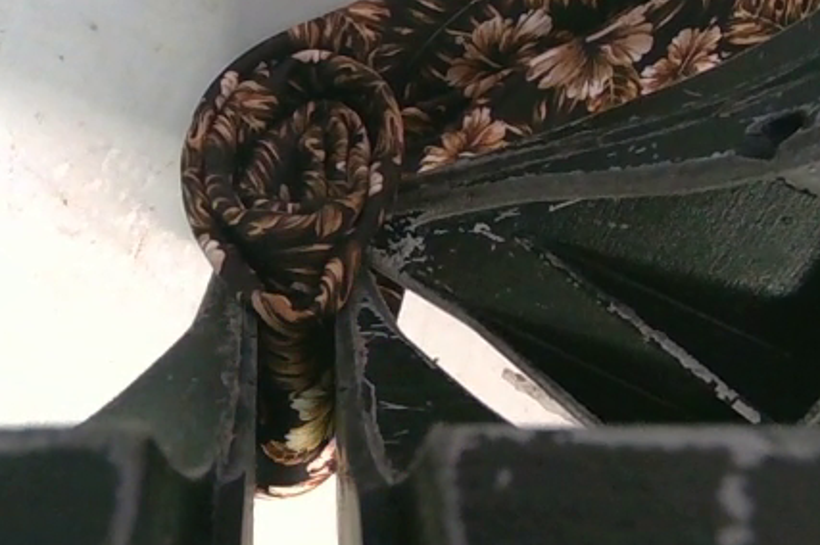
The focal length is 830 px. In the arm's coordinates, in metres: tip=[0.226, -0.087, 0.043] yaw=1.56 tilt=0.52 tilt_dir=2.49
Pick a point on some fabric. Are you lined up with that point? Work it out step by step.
Fabric: pixel (617, 4)
Where the gripper would land: (255, 191)
Error right in the image ~ 0.080 m
Error up in the image ~ 0.037 m
Image right, in the arm's axes = (cos(yaw), sin(yaw)) = (cos(1.56), sin(1.56)) = (0.011, 1.000)
Image up, in the arm's axes = (-sin(yaw), cos(yaw)) = (-1.000, 0.011)
Move = error right * image right + error up * image up = 0.080 * (0.011, 1.000) + 0.037 * (-1.000, 0.011) = (-0.036, 0.080) m
New position = tip + move = (0.226, -0.087) + (-0.036, 0.080) = (0.190, -0.007) m
Distance to move = sqrt((-0.036)**2 + 0.080**2) = 0.088 m
Lined up (within 0.02 m)? 0.088 >= 0.02, so no
